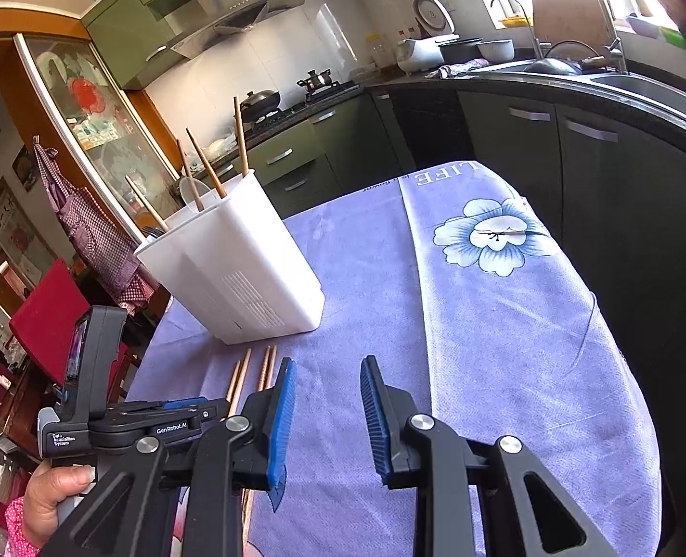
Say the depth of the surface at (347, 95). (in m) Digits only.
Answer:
1.45
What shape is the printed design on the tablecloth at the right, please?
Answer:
A flower
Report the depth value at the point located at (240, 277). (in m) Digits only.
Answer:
0.25
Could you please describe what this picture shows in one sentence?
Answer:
A kitchen with dark green cabinets is seen behind a cloth-covered table, where a white container and some chopsticks sit near the open jaws of a gripper, with another handheld device at the left.
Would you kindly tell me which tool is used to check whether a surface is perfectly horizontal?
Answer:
A spirit level
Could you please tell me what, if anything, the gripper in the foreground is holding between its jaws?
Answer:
Nothing; its jaws are empty
